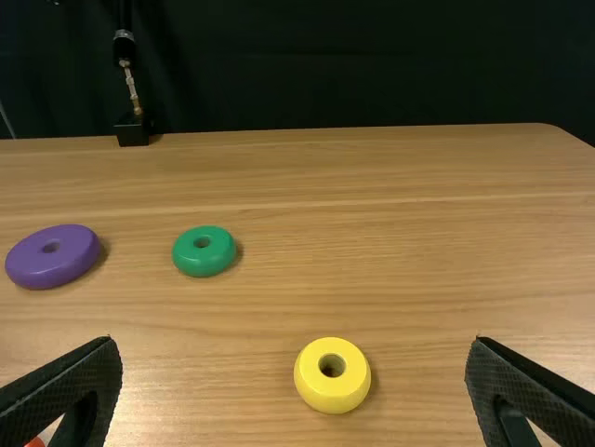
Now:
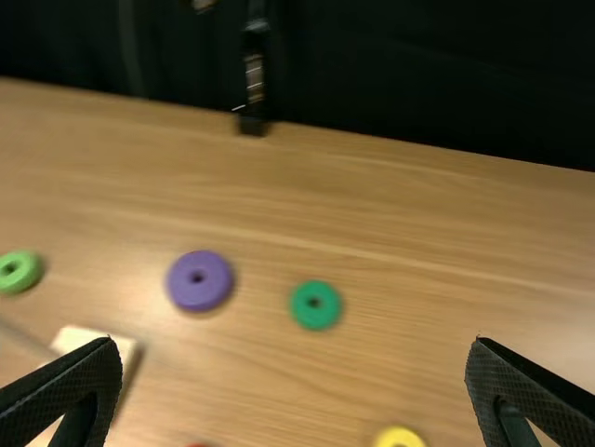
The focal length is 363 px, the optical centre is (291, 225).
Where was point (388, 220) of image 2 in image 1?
[284, 179]
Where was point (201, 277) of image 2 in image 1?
[52, 249]
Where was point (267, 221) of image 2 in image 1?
[148, 199]
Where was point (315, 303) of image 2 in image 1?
[202, 243]
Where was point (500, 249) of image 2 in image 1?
[405, 180]
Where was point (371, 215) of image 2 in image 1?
[266, 178]
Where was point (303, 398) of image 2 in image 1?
[193, 347]
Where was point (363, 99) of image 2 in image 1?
[252, 115]
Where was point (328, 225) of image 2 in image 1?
[219, 192]
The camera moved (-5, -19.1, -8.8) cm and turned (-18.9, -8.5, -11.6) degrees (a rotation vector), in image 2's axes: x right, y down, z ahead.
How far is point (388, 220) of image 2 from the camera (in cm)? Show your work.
In image 1: (284, 179)
Lens distortion: small
Corrected for the turn = (284, 179) rotated by (18.9, 8.5, 11.6) degrees = (364, 52)
Parallax in y = 52 - 220 = -168 px
Pixels from centre = 52 - 225 = -173 px
Depth = (focal length · move down - pixels from centre · move ahead) / parallax = (363 · (-19.1) - (-173) · (-8.8)) / (-168) = (-6933.3 - 1522.4) / (-168) = -8455.7 / (-168) = 50.3 cm
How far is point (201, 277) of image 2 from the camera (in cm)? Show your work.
In image 1: (52, 249)
Lens distortion: small
Corrected for the turn = (52, 249) rotated by (18.9, 8.5, 11.6) degrees = (125, 88)
Parallax in y = 88 - 277 = -189 px
Pixels from centre = 88 - 225 = -137 px
Depth = (focal length · move down - pixels from centre · move ahead) / parallax = (363 · (-19.1) - (-137) · (-8.8)) / (-189) = (-6933.3 - 1205.6) / (-189) = -8138.9 / (-189) = 43.1 cm
